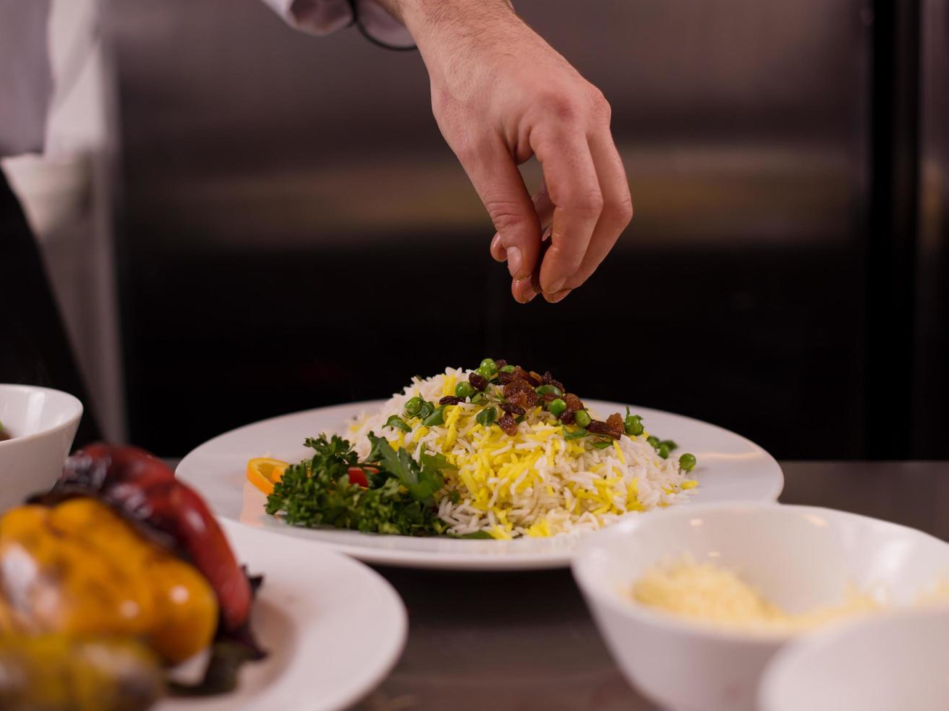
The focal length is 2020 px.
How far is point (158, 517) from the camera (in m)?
0.69
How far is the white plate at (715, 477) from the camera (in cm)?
87.2
